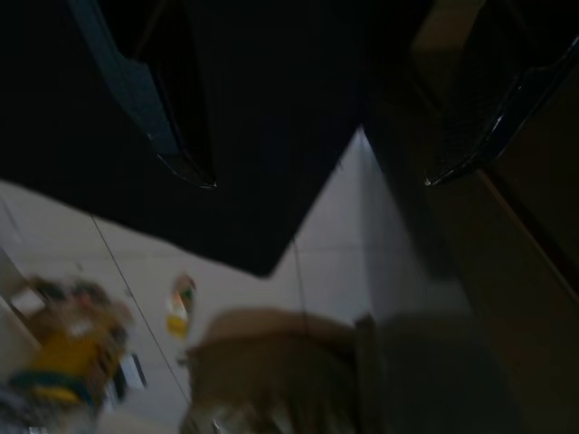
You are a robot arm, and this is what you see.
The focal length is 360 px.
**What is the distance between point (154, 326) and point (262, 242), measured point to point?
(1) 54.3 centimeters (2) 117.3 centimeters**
(1) 54.3 centimeters

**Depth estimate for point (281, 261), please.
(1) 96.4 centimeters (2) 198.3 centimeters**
(1) 96.4 centimeters

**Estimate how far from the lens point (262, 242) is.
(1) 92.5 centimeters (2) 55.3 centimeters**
(1) 92.5 centimeters

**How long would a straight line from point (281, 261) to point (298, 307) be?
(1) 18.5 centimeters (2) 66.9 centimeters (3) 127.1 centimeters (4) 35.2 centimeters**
(1) 18.5 centimeters

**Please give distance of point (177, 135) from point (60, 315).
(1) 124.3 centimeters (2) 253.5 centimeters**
(1) 124.3 centimeters

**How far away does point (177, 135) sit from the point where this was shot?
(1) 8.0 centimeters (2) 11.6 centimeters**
(1) 8.0 centimeters

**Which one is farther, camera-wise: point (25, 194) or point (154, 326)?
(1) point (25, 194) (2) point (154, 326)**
(2) point (154, 326)

